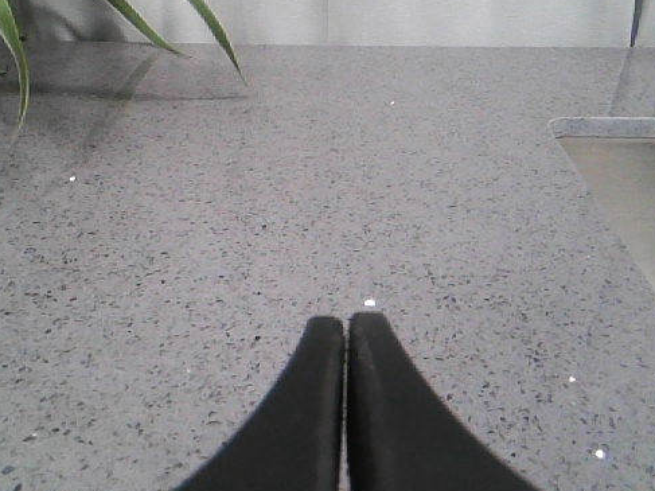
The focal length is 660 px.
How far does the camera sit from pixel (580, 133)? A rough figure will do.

About 19 inches.

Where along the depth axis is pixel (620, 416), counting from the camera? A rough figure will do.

About 9 inches.

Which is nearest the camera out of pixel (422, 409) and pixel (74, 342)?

Pixel (422, 409).

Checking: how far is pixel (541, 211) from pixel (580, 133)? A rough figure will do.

About 6 inches.

